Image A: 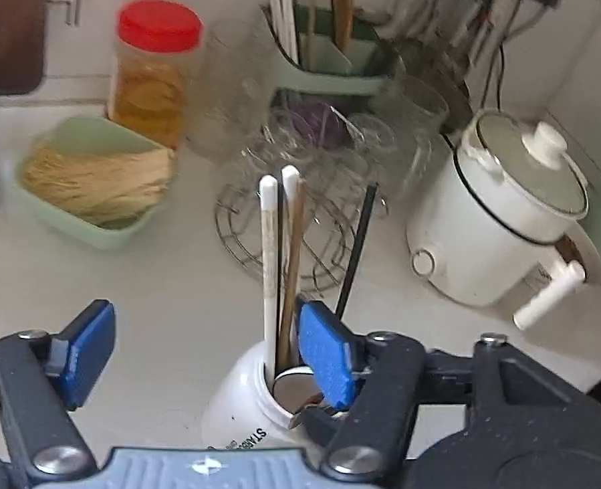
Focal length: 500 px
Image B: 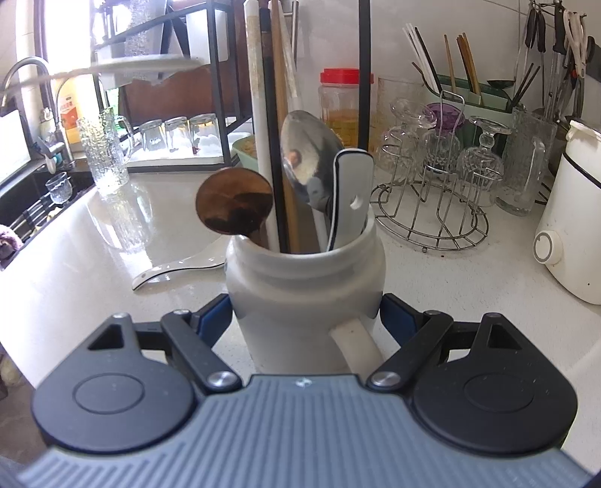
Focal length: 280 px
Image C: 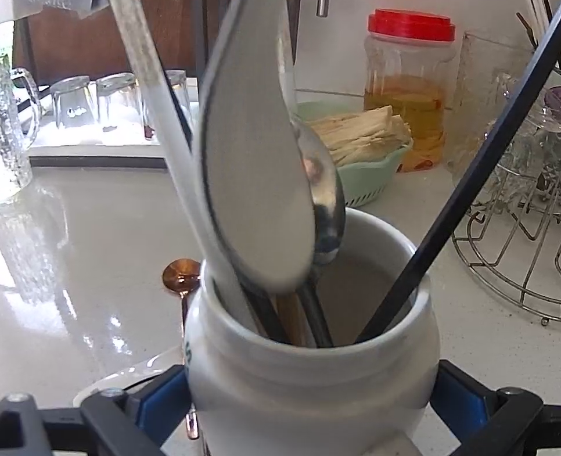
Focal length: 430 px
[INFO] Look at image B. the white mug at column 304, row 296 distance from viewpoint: 10.2 cm
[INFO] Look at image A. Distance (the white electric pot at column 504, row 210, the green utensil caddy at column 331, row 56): 27.9 cm
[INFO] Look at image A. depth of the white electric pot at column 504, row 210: 50.2 cm
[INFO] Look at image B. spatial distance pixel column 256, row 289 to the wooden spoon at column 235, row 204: 3.3 cm
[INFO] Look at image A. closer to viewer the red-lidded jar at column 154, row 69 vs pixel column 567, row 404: Pixel column 567, row 404
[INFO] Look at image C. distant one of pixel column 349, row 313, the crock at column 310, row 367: Pixel column 349, row 313
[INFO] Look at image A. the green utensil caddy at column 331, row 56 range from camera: 58.9 cm
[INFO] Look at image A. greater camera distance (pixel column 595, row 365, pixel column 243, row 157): Pixel column 595, row 365
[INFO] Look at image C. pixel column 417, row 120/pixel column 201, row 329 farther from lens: Pixel column 417, row 120
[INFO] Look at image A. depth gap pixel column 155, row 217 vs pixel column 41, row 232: 6.8 cm
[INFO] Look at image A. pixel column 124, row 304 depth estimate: 43.9 cm
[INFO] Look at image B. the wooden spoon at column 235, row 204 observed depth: 10.4 cm
